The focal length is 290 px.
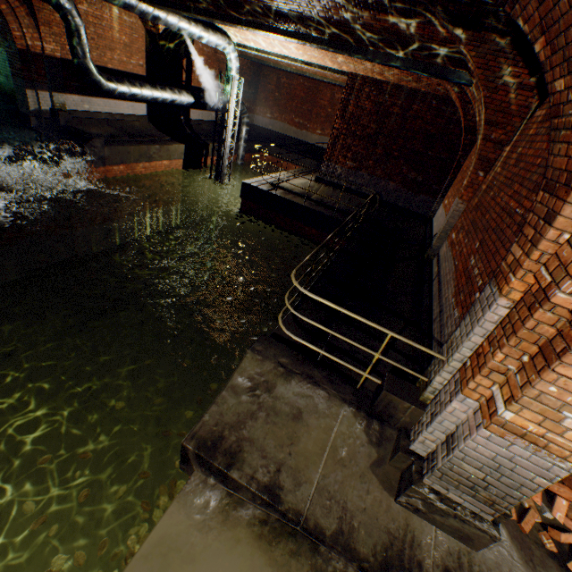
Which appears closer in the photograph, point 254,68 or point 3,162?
point 3,162

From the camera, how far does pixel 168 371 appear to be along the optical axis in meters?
9.77

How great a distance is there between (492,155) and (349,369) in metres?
5.39

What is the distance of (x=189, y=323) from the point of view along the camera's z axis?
38.4 feet

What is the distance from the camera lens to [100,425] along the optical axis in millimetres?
7723

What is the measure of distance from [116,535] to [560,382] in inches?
316

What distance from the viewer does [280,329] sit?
485 cm

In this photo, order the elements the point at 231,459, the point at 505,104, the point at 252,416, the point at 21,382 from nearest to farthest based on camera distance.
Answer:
1. the point at 231,459
2. the point at 252,416
3. the point at 505,104
4. the point at 21,382

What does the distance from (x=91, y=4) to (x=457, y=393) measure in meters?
16.2

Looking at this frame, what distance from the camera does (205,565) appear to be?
257 cm

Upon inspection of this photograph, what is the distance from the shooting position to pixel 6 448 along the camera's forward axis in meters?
6.98

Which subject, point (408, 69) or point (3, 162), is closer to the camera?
point (408, 69)

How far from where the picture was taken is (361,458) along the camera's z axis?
330cm

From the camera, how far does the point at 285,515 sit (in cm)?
284

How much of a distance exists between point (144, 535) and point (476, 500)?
11.7 ft

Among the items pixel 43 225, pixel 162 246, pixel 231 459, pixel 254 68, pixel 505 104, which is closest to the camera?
pixel 231 459

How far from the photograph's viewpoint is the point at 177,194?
1527cm

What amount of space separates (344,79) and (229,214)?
10.5 m

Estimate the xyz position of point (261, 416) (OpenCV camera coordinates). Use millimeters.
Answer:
(-300, 1596, 3486)

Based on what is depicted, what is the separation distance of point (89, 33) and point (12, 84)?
11.8ft

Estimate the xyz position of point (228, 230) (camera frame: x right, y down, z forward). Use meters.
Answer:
(-3.82, -3.70, 18.95)

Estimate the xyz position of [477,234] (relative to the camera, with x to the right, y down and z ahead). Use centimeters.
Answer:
(318, -85, 474)

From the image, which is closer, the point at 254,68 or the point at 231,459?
the point at 231,459
